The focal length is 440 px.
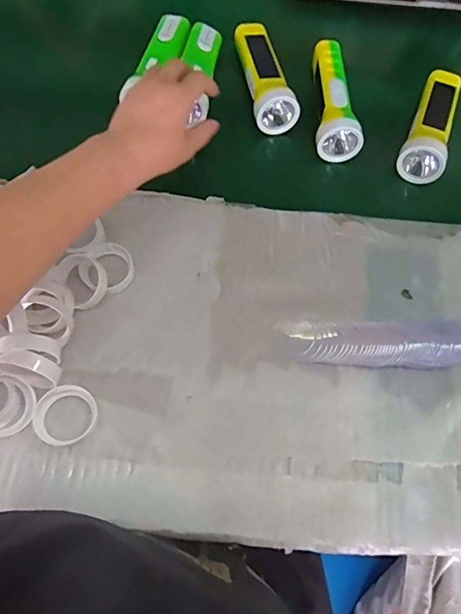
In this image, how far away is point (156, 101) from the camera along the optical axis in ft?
1.314

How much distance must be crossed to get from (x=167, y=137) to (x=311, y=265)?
18.4cm

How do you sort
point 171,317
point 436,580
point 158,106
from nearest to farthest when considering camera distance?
point 158,106 → point 171,317 → point 436,580

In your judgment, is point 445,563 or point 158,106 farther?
point 445,563

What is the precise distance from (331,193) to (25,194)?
0.367 m

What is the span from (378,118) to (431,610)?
0.746m

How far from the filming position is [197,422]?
402 millimetres

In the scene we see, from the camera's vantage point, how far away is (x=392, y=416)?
0.411 m

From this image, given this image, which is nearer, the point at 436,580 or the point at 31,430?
the point at 31,430

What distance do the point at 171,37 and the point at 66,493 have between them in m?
0.517

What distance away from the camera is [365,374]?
16.78 inches

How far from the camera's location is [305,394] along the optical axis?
0.415 metres

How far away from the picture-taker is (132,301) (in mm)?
448

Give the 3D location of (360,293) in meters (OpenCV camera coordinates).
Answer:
(0.132, -0.014, 0.449)

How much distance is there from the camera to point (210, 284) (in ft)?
1.500

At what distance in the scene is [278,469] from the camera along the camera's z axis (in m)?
0.387

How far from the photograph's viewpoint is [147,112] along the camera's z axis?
1.301 ft

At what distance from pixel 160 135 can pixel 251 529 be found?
347 millimetres

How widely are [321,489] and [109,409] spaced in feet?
0.660

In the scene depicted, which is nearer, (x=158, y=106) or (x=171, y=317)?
(x=158, y=106)

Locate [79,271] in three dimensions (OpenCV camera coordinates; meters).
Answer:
(-0.152, -0.036, 0.450)

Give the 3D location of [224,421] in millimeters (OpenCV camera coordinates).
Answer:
(-6, 104, 403)

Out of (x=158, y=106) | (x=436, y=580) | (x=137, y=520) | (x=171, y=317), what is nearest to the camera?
(x=137, y=520)
